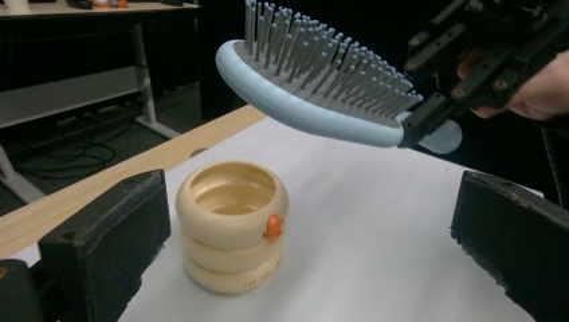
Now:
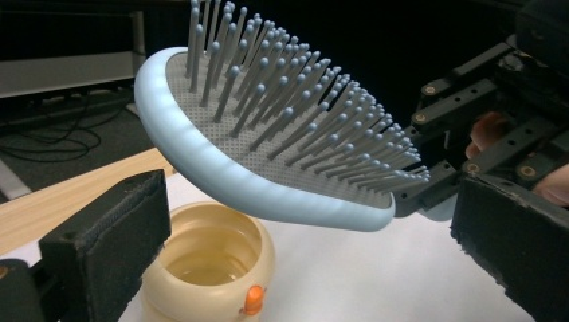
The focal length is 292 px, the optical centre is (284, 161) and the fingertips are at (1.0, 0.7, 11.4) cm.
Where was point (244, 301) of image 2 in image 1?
[266, 226]
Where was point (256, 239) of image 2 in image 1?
[271, 188]
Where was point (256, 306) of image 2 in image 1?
[276, 231]
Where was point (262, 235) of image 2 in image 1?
[275, 181]
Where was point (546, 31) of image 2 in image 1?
out of view
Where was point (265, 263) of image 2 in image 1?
[280, 200]
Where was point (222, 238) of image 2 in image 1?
[242, 193]
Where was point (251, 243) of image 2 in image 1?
[266, 193]
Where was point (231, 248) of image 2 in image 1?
[250, 202]
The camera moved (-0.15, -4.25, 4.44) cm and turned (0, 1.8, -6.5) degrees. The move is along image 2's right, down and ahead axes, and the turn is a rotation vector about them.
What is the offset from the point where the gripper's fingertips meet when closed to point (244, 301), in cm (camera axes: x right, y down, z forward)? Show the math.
Same point in image 1: (266, 226)
Lens distortion: small
Without the rotation = (266, 226) rotated by (0, -1.8, 6.5) degrees = (250, 223)
Disparity in y = 223 - 301 = -78 px
Pixels from centre = 223 - 161 = 62 px
Depth = (focal length * move down - pixels from centre * move ahead) / disparity = (292 * (-4.25) - 62 * 4.44) / (-78) = (-1241 - 275.28) / (-78) = -1516.28 / (-78) = 19.4 cm
Right of the camera = (x - centre x) * depth / focal length = (244 - 284) * 19.4 / 292 = -2.7 cm
Down from the camera = (y - centre y) * depth / focal length = (301 - 161) * 19.4 / 292 = 9.3 cm
Offset = (right, down, depth) - fingertips = (-2.7, 9.3, 19.4) - (1.0, 0.7, 11.4) = (-3.7, 8.6, 8.0) cm
Between the fingers? no
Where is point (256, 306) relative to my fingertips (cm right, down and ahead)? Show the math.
Same point in image 1: (276, 231)
Lens distortion: small
Without the rotation = (276, 231) rotated by (0, -1.8, 6.5) degrees = (259, 229)
Disparity in y = 229 - 306 = -77 px
Pixels from centre = 229 - 161 = 68 px
Depth = (focal length * move down - pixels from centre * move ahead) / disparity = (292 * (-4.25) - 68 * 4.44) / (-77) = (-1241 - 301.92) / (-77) = -1542.92 / (-77) = 20.0 cm
Right of the camera = (x - centre x) * depth / focal length = (256 - 284) * 20.0 / 292 = -1.9 cm
Down from the camera = (y - centre y) * depth / focal length = (306 - 161) * 20.0 / 292 = 9.9 cm
Offset = (right, down, depth) - fingertips = (-1.9, 9.9, 20.0) - (1.0, 0.7, 11.4) = (-2.9, 9.2, 8.6) cm
Between the fingers? no
